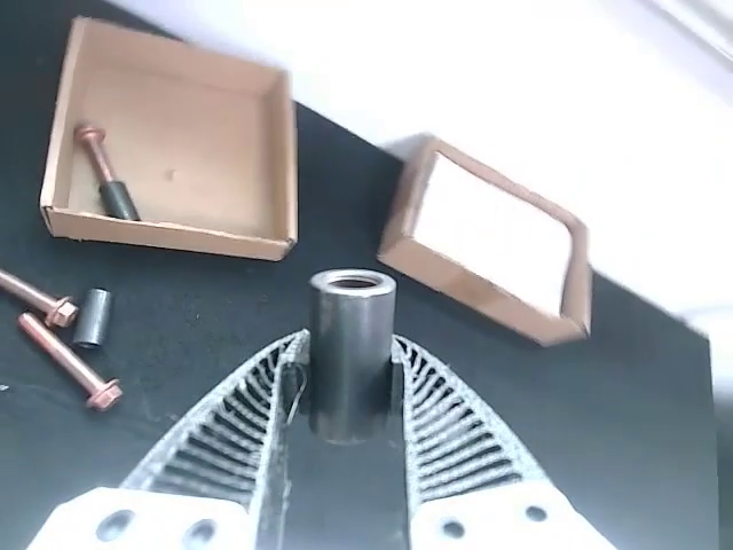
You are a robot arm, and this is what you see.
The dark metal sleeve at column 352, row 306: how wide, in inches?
0.7
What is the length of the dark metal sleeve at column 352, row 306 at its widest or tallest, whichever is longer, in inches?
1.7
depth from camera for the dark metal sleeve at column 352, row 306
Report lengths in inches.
4.5
